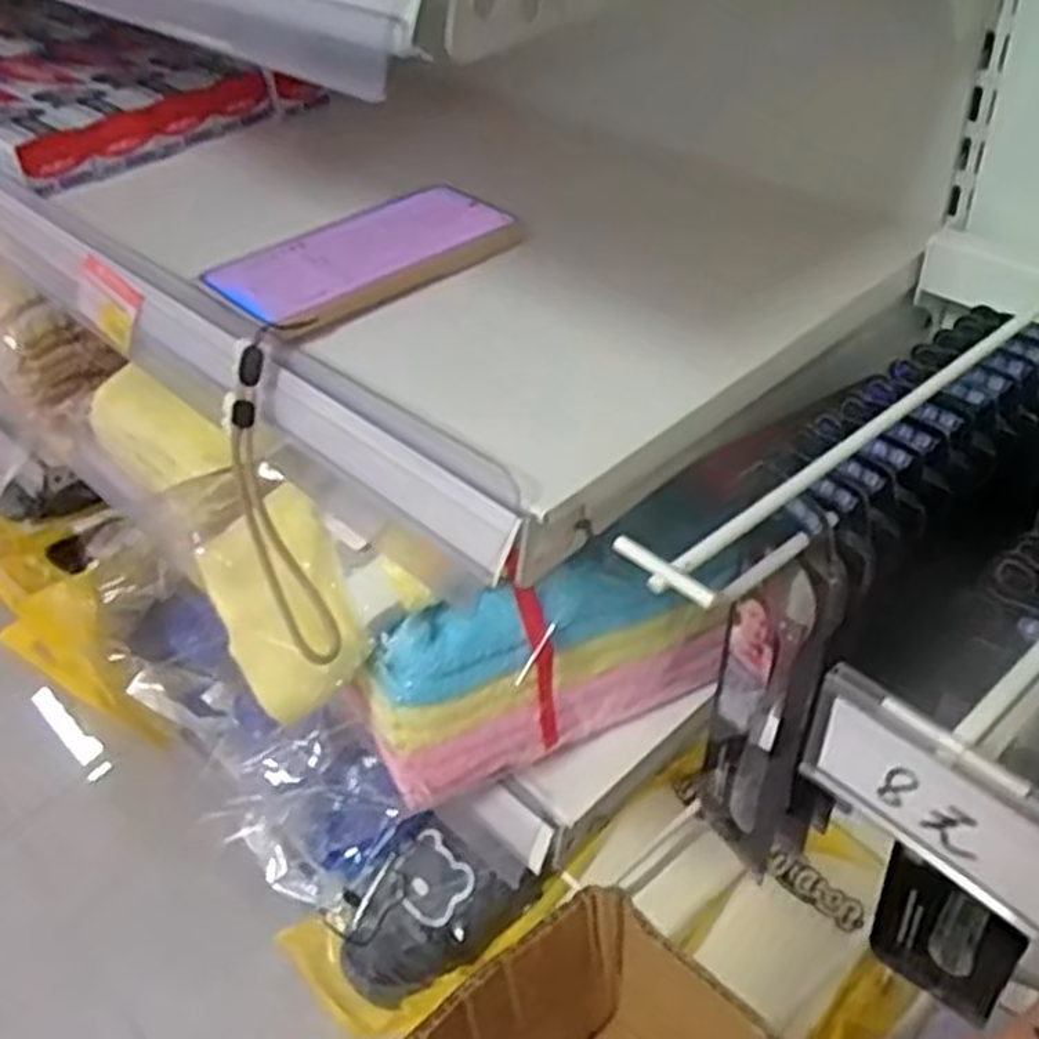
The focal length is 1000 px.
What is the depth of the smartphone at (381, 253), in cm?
51.5
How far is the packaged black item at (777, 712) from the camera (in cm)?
45.6
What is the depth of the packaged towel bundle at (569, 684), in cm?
52.2
